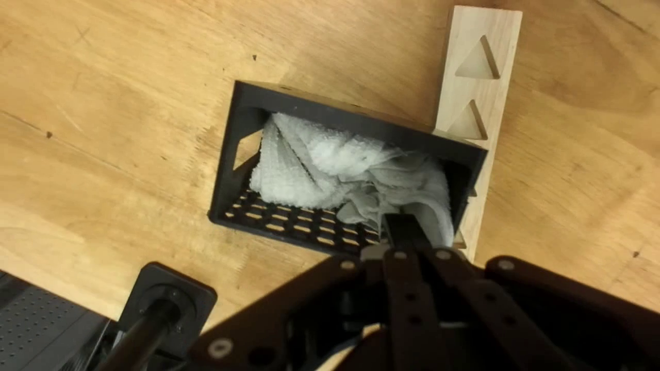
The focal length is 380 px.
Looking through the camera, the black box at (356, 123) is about 18.5 cm away.
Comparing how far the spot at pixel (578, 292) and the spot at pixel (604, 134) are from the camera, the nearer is the spot at pixel (578, 292).
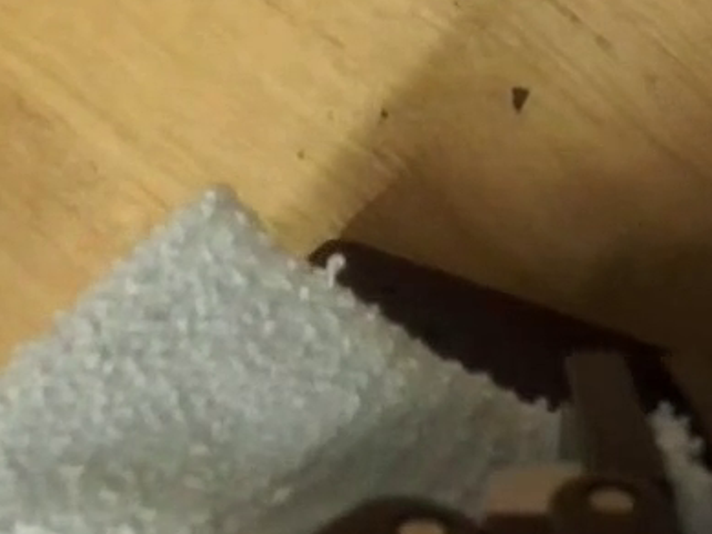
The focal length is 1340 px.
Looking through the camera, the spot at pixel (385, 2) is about 26.2 cm away.
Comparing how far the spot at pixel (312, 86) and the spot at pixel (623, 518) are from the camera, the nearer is the spot at pixel (623, 518).
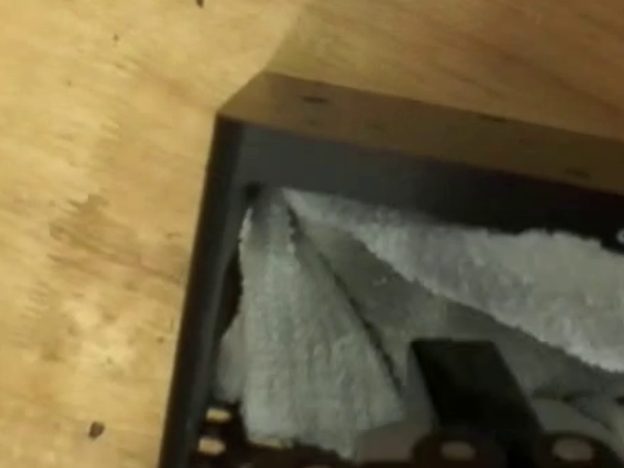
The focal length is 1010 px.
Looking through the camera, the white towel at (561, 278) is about 16.9 cm away.
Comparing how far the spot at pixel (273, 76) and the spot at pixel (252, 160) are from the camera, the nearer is the spot at pixel (252, 160).
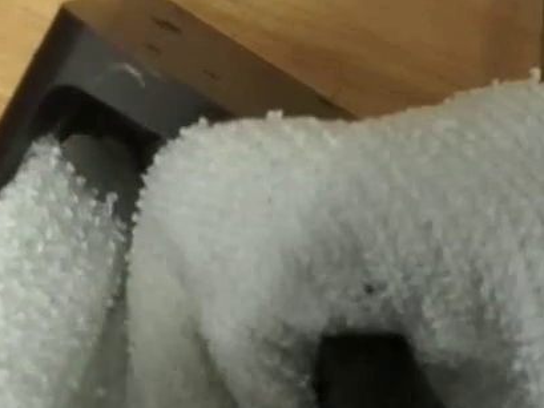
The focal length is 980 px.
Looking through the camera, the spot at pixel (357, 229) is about 15.8 cm away.
